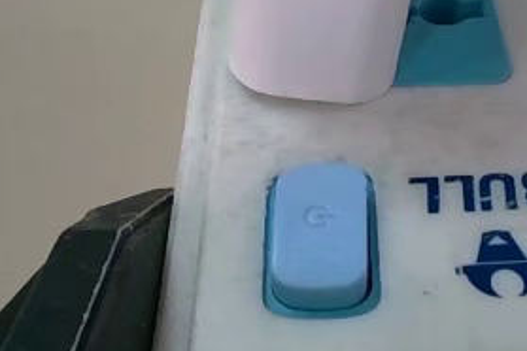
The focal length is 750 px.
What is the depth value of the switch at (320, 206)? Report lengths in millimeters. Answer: 83
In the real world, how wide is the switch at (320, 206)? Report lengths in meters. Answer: 0.011
